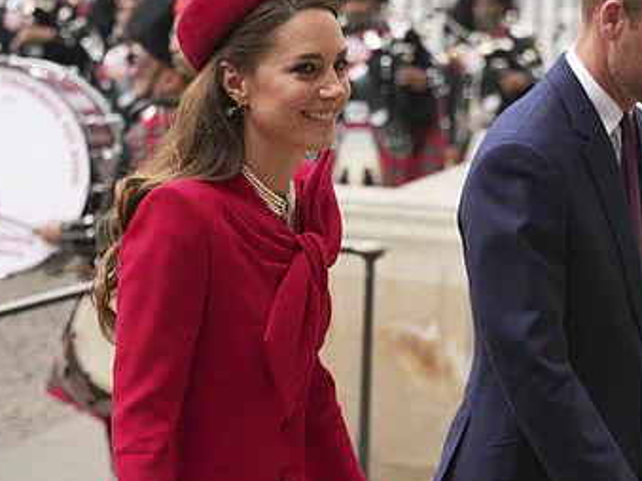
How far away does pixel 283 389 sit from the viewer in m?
3.02

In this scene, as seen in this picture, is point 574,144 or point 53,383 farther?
point 53,383

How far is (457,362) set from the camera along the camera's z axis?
7.22 metres

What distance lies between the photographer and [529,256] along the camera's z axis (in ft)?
10.7

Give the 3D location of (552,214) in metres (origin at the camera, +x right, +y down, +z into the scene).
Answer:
(0.34, -0.04, 3.29)

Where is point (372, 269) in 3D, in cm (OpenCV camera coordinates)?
(14, 8, 600)

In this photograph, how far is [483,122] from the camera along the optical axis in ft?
41.0

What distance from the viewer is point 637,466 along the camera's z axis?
3505 millimetres

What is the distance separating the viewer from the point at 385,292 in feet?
24.0

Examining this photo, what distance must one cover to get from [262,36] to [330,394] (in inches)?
21.6

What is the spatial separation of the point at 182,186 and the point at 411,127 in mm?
8121

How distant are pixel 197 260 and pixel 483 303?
0.54 metres

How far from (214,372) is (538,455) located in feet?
1.89

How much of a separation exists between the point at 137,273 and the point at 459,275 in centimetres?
426

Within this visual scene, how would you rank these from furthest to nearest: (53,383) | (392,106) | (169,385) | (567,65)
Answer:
(392,106)
(53,383)
(567,65)
(169,385)

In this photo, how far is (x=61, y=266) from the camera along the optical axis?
8041 mm

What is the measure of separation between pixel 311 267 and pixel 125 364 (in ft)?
1.03

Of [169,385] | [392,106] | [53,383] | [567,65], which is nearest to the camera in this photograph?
[169,385]

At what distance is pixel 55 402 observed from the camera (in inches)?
373

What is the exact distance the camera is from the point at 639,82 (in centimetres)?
338

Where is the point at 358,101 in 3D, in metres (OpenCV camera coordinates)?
(0.18, -0.68, 11.01)

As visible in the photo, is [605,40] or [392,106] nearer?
[605,40]
